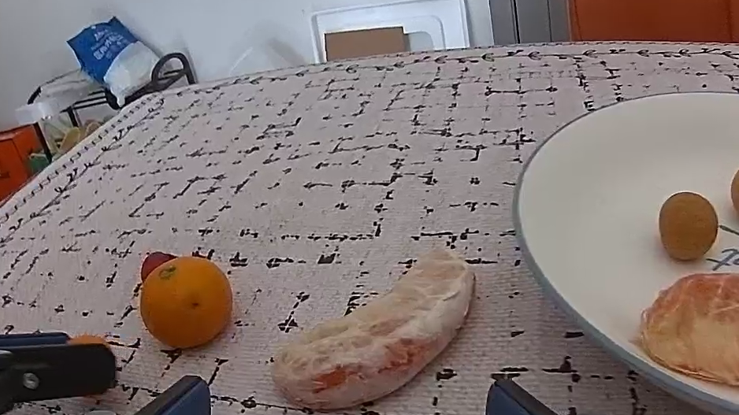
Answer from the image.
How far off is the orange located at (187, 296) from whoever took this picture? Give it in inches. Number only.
8.7
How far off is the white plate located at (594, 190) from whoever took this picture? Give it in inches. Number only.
9.1
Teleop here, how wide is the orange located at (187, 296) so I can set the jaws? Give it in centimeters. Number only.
3.8
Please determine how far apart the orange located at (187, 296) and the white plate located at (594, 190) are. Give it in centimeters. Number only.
17.1
